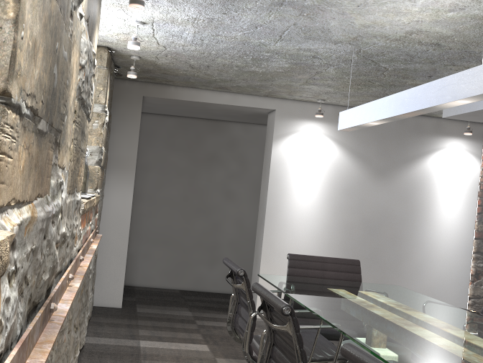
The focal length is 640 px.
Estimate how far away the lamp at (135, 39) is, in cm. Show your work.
Edges: (138, 20), (133, 50)
Real size ≈ 18.2 cm
Size in the image = √((138 - 133)² + (50 - 20)²) = 30 px
Depth = focal length × real size / size in the image = 640 × 18.2 / 30 = 388.3 cm
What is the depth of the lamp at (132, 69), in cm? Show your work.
Edges: (134, 55), (131, 79)
Real size ≈ 18.4 cm
Size in the image = √((134 - 131)² + (79 - 55)²) = 24 px
Depth = focal length × real size / size in the image = 640 × 18.4 / 24 = 490.7 cm
